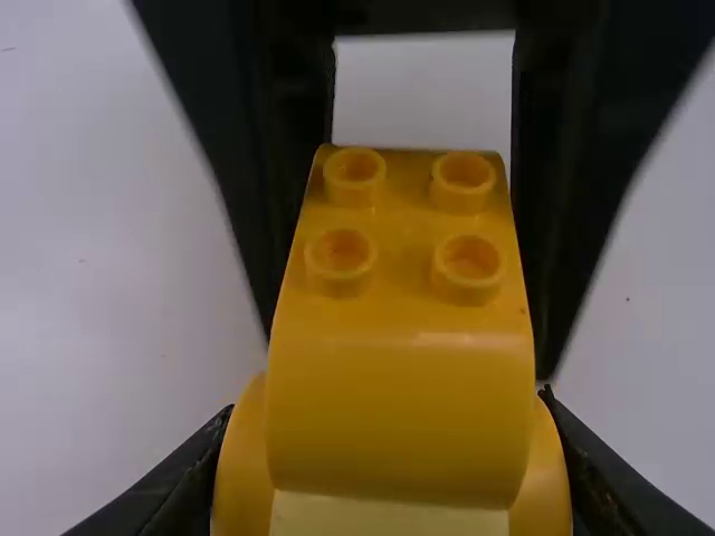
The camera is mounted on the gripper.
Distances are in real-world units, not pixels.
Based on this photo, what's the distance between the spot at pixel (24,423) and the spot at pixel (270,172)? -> ~91 mm
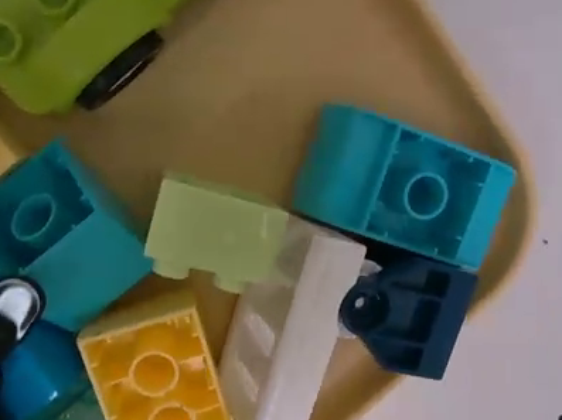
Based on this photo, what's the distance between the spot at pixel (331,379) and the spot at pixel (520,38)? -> ~125 mm
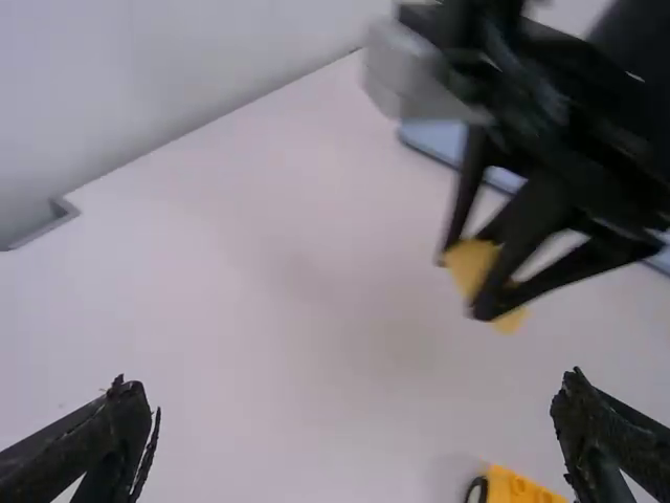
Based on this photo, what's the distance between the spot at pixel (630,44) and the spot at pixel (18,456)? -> ~196 mm
